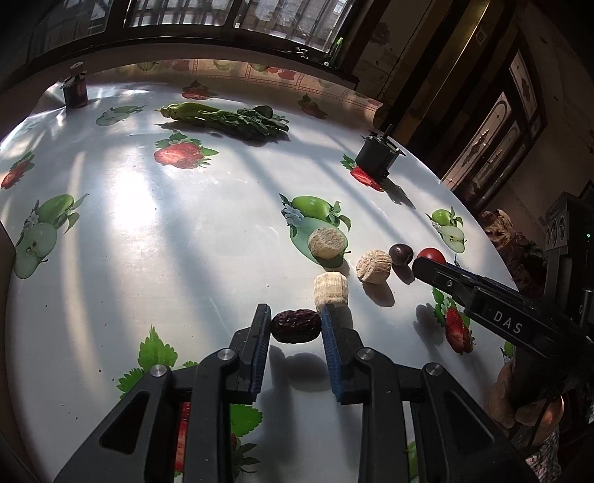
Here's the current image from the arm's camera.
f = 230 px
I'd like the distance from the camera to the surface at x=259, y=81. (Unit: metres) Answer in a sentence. The surface at x=259, y=81 lies at roughly 0.402 metres from the camera.
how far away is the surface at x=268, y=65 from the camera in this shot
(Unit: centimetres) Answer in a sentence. The range from the camera to the surface at x=268, y=65 is 81.1 centimetres.
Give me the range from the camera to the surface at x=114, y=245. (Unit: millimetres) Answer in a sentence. The distance between the lens and the surface at x=114, y=245 is 125 millimetres.
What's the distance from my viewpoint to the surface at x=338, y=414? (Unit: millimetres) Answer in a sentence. From the lens, the surface at x=338, y=414 is about 112 millimetres away.
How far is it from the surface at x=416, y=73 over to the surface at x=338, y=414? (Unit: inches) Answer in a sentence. The distance separating the surface at x=416, y=73 and the surface at x=338, y=414 is roughly 58.9 inches.
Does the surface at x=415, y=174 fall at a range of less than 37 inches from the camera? Yes
